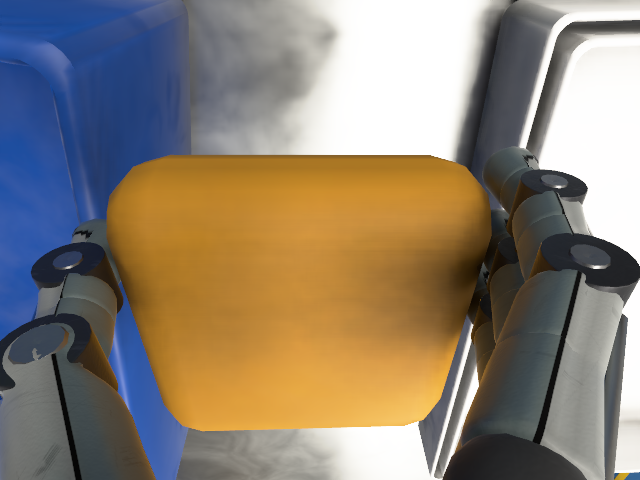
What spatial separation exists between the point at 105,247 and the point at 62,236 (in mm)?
231

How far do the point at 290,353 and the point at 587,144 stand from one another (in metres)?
0.257

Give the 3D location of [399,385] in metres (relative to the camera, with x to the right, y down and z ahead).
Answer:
(0.025, 0.045, 0.128)

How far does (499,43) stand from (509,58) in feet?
0.057

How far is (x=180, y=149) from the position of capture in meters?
0.239

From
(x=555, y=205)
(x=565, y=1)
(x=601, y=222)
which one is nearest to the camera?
(x=555, y=205)

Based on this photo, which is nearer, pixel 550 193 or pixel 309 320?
pixel 550 193

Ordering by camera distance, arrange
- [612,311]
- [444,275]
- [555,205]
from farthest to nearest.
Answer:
[444,275] > [555,205] > [612,311]

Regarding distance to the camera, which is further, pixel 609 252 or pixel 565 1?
pixel 565 1

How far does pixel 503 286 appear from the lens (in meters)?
0.095

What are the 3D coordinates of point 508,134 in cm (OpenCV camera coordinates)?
(10.3, -5.8, 22.6)

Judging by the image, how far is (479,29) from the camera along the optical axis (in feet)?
0.775

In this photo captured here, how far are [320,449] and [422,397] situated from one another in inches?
16.25

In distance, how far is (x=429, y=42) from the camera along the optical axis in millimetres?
240

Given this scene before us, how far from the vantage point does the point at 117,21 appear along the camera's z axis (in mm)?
148

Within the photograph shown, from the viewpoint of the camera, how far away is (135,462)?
64 millimetres

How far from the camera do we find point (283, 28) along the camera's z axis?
0.233 meters

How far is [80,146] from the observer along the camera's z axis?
125mm

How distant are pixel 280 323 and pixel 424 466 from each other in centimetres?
51.2

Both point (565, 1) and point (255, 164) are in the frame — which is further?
point (565, 1)

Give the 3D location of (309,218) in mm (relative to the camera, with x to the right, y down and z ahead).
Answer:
(-2, -5, 95)

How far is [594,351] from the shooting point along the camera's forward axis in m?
0.055

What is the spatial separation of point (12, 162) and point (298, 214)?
0.859ft
